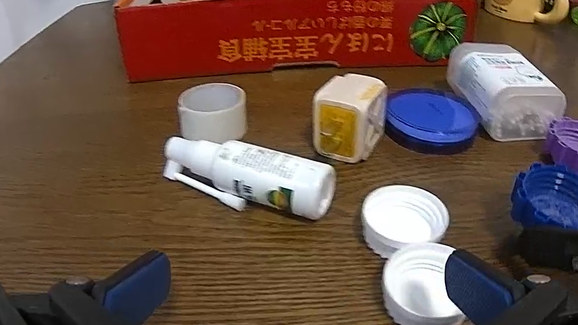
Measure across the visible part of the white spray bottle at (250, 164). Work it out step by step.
Real size ≈ 2.8 cm
Edges: (241, 199), (256, 145)
Size in pixels = sqrt((256 - 241)^2 + (199 - 145)^2) = 56 px
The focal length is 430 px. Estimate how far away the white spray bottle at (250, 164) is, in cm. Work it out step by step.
Depth = focal length * real size / size in pixels = 430 * 2.8 / 56 = 21.5 cm
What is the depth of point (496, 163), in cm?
26.1
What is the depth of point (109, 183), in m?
0.242
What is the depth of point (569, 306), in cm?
8.2
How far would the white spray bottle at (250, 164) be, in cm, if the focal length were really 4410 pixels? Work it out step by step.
Depth = focal length * real size / size in pixels = 4410 * 2.8 / 56 = 220.5 cm
